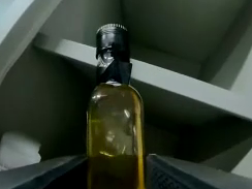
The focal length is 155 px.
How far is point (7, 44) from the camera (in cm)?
12.7
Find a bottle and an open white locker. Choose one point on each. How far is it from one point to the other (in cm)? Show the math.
Bottle: at (117, 178), depth ≈ 8.7 cm
Open white locker: at (193, 12), depth ≈ 33.3 cm
Difference in the image plane ≈ 28.4 cm
Depth difference = 33.3 - 8.7 = 24.6 cm
Total distance = sqrt(difference in the image plane^2 + depth difference^2) = sqrt(28.4^2 + 24.6^2) = 37.6 cm
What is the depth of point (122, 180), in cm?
8.6
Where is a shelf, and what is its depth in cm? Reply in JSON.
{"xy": [198, 92], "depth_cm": 14.0}
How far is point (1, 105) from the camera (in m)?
0.155
